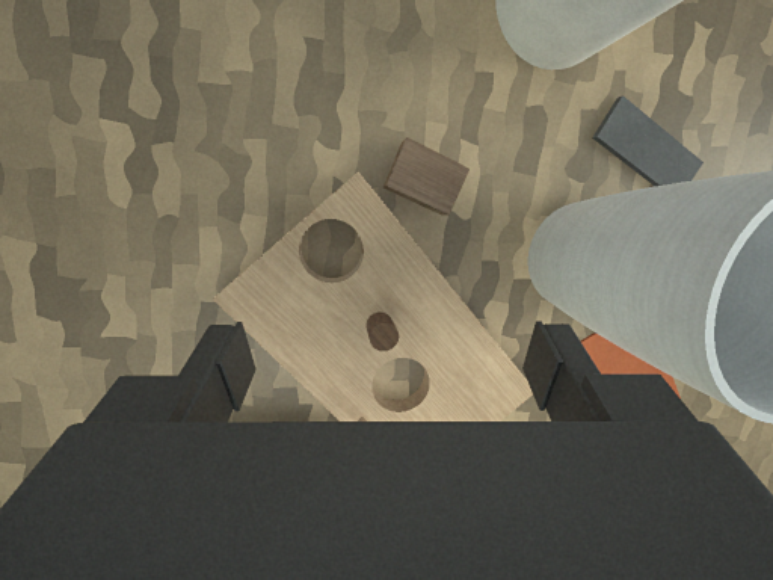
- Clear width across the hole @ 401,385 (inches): 1.6 inches
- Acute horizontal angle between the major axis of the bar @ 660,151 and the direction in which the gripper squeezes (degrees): 31 deg
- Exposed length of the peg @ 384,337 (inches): 0.9 inches
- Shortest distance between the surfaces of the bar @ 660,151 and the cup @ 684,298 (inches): 1.2 inches
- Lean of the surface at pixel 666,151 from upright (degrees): 90 deg
